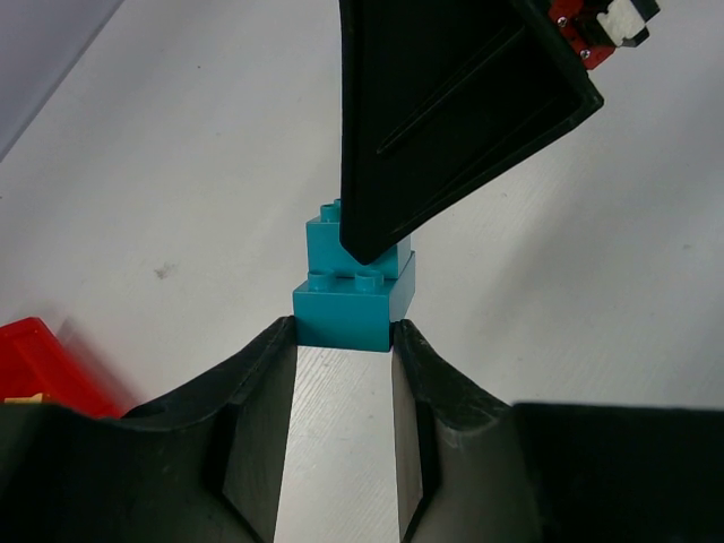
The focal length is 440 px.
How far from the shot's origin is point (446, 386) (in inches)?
3.51

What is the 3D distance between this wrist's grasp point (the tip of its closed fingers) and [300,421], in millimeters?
221

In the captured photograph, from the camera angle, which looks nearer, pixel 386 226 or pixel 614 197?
pixel 386 226

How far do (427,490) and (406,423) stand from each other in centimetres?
2.5

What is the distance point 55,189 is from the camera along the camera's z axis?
17.83 inches

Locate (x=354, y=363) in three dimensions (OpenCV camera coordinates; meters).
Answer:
(-0.002, 0.066, 0.345)

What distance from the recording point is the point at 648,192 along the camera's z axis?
1.059ft

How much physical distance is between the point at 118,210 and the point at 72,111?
0.142 meters

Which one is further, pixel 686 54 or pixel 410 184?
pixel 686 54

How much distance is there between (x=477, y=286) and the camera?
0.337 m

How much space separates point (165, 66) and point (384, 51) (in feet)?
1.427

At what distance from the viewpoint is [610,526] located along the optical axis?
2.9cm

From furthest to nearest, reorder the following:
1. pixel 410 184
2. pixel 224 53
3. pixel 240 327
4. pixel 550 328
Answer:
pixel 224 53 → pixel 240 327 → pixel 550 328 → pixel 410 184

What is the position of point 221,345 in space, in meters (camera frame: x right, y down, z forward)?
(-0.115, 0.057, 0.374)

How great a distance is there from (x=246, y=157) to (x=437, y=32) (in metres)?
0.332

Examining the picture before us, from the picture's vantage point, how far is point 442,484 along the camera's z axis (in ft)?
0.201

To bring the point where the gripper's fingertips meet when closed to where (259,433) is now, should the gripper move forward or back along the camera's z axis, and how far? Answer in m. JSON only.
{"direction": "back", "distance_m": 0.055}

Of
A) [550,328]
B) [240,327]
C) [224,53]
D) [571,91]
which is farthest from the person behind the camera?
[224,53]

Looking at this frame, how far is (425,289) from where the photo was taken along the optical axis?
345 mm

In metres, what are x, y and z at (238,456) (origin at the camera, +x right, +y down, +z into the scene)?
(-0.021, 0.032, 0.078)

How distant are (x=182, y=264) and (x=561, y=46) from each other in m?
0.368

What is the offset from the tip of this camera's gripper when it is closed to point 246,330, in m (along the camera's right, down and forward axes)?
(-0.088, 0.027, 0.222)

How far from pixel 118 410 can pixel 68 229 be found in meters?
0.199

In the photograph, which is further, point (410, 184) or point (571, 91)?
point (410, 184)

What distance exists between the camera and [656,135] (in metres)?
0.330

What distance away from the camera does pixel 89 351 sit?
0.402 meters

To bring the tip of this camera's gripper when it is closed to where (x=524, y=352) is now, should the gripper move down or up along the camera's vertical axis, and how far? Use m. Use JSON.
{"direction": "down", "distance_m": 0.037}
